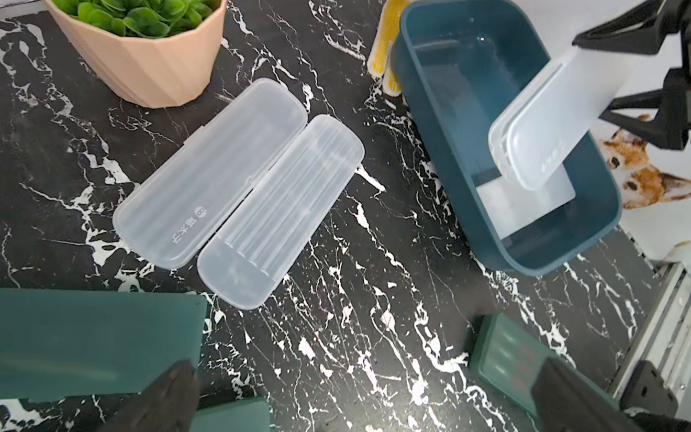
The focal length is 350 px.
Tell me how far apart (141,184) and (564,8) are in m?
0.65

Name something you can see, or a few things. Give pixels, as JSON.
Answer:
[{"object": "yellow glove", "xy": [396, 25]}]

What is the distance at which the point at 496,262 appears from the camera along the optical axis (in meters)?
0.39

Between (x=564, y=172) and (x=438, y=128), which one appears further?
(x=564, y=172)

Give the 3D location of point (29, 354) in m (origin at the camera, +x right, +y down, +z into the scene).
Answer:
(-0.226, 0.091, 0.280)

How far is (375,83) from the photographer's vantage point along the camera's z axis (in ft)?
1.54

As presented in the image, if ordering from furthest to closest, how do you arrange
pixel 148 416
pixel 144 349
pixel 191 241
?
pixel 191 241 > pixel 144 349 > pixel 148 416

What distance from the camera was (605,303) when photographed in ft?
1.63

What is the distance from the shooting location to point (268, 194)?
14.67 inches

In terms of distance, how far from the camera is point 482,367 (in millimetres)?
388

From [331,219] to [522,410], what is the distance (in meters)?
0.30

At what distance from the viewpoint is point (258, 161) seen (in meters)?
0.38

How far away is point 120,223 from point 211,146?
0.332 feet

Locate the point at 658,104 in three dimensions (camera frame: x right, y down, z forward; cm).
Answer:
(28.5, -9.5, 29.1)

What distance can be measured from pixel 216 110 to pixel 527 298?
0.44 meters

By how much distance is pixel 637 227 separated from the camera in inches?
23.59

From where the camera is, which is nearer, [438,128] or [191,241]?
[191,241]

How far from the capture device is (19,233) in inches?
12.39
